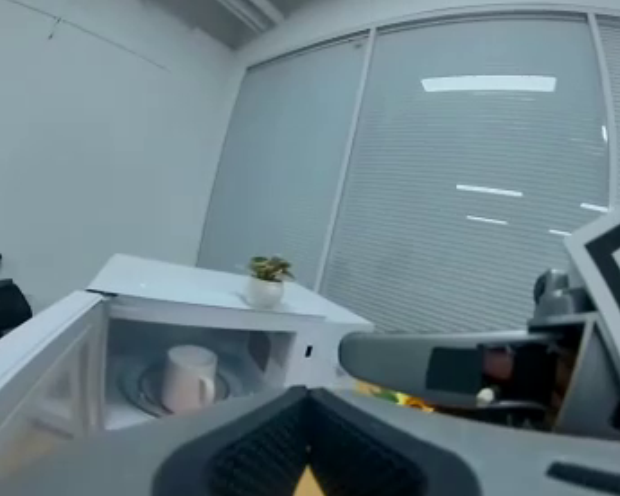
The cup at x=191, y=374 appears at a camera distance of 37 cm.
The estimated depth of pixel x=146, y=42 from the camera is 148 cm.
Of pixel x=529, y=53 and pixel x=133, y=272, nearest the camera position is pixel x=133, y=272.
